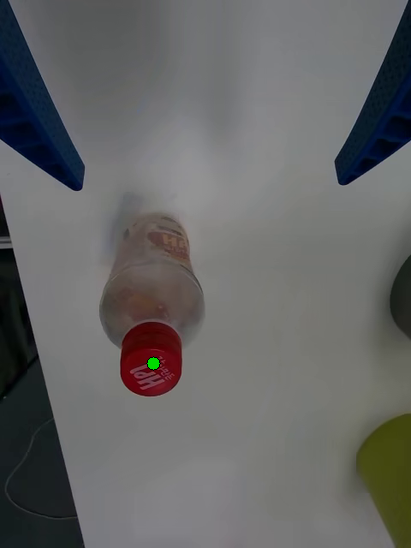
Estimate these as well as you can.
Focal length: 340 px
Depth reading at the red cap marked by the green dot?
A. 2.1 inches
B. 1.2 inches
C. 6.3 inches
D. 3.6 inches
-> C.
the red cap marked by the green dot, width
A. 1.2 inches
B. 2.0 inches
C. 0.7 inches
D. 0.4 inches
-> A.
